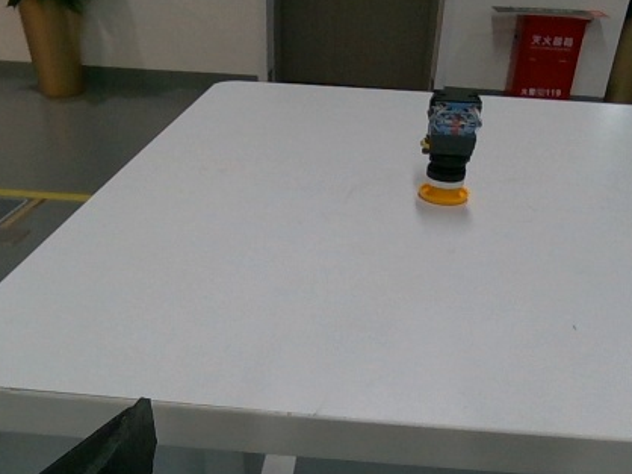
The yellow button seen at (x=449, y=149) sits 14.9 inches from the gripper's fingertips.
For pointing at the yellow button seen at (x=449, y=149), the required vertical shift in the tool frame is down.
